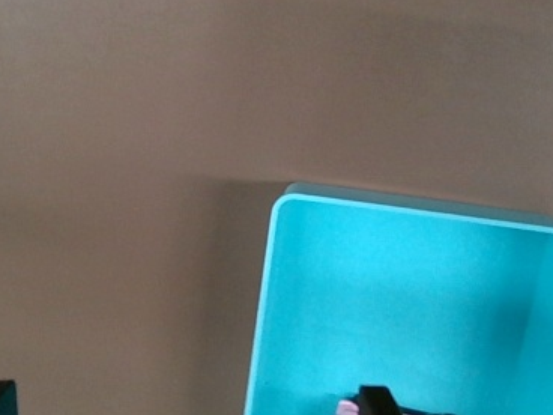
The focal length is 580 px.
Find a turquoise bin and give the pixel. x=287, y=333
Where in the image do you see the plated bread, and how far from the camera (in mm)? Not in this picture.
